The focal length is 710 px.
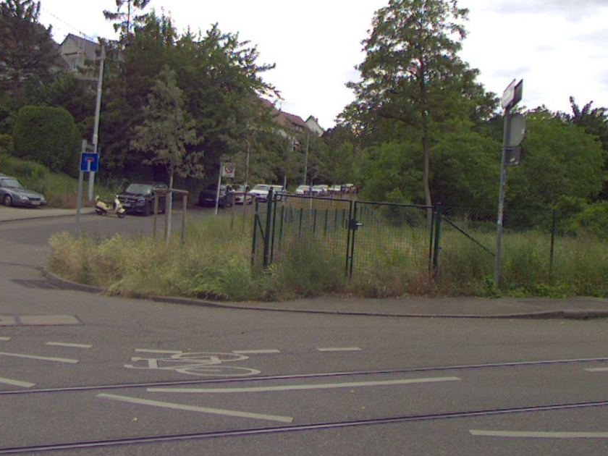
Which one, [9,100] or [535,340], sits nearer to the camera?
[535,340]

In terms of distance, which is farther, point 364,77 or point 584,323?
point 364,77

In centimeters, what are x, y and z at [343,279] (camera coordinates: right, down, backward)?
(63, 85, -1273)

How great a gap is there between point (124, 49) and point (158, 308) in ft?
126

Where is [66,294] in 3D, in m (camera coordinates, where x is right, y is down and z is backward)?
(-3.71, 1.02, -10.75)

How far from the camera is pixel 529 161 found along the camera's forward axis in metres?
61.3

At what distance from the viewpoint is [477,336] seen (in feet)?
29.9

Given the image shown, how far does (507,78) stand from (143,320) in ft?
25.8

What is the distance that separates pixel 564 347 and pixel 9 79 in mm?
50288

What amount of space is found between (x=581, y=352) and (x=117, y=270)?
780 cm

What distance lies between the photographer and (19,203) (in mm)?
30318

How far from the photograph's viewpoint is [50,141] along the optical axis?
39.2 m

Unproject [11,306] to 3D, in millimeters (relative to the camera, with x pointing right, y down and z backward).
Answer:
(-3943, 1029, -9156)

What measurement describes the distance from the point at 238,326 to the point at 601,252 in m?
9.90

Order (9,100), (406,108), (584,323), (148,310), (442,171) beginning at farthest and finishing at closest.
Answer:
(442,171), (9,100), (406,108), (584,323), (148,310)

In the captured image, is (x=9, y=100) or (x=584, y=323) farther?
(x=9, y=100)

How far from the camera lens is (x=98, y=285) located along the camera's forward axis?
12.4m

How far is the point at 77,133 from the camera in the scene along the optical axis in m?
42.3

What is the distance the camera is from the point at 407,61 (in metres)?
43.7

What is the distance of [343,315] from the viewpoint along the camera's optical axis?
33.6ft

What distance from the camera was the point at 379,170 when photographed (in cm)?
6012

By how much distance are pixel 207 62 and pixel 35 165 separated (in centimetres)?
1702

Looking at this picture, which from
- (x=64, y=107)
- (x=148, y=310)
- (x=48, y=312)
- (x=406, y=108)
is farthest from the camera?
(x=406, y=108)
